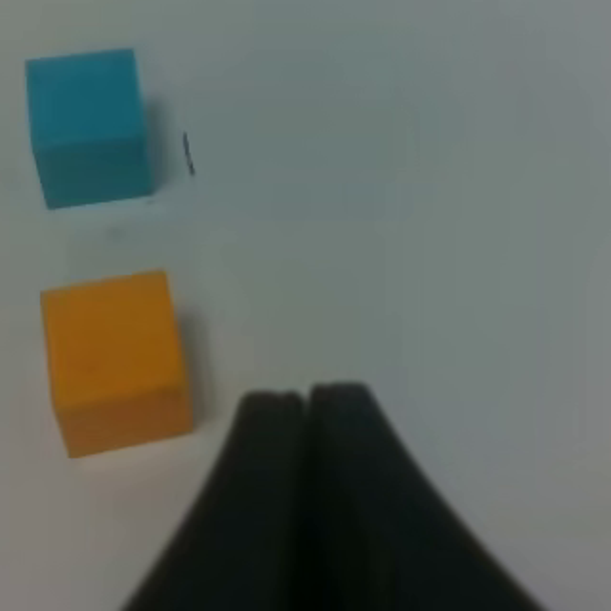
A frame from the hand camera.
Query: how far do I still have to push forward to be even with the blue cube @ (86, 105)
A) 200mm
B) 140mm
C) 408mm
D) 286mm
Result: D)
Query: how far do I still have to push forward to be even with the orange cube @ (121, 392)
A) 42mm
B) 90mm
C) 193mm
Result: C)
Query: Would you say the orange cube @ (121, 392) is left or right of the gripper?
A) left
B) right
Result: A)
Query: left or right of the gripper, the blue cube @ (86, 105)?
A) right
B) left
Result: B)
